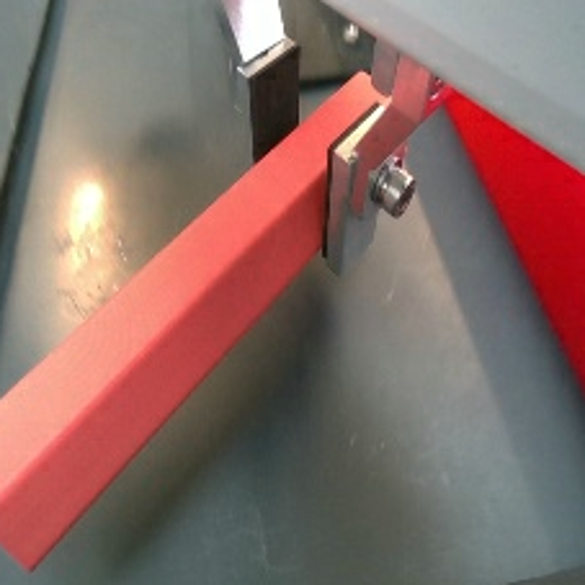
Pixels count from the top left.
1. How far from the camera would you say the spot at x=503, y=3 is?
About 5.8 centimeters.
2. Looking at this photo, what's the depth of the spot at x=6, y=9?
About 23.8 centimeters.
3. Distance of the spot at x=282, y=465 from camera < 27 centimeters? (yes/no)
Yes.
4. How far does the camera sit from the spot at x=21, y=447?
About 9.3 centimeters.
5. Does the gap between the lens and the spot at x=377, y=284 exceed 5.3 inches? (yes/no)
Yes.
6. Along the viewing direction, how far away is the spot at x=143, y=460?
About 14.3 centimeters.
